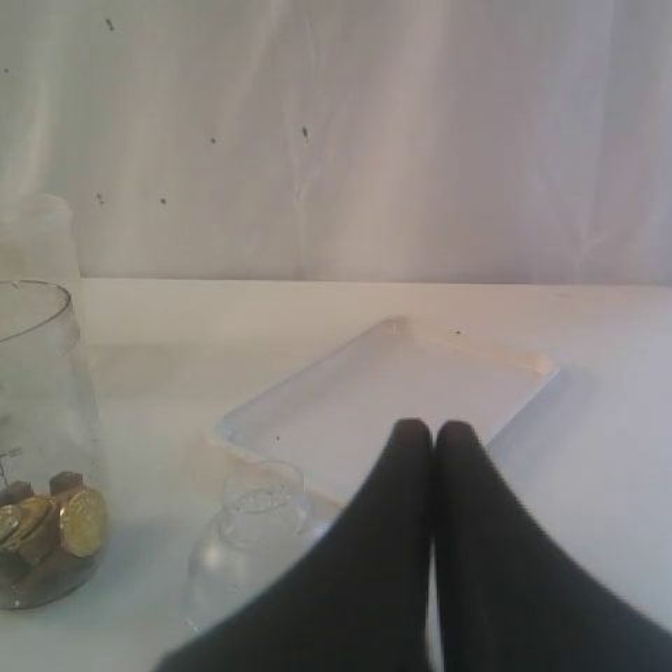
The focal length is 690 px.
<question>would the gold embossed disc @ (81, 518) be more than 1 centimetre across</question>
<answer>yes</answer>
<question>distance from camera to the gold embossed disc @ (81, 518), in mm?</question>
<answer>The gold embossed disc @ (81, 518) sits about 358 millimetres away.</answer>
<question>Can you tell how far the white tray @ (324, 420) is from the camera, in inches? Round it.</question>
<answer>I'd say 20 inches.</answer>
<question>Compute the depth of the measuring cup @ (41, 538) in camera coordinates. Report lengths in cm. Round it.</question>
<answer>Maybe 35 centimetres.</answer>
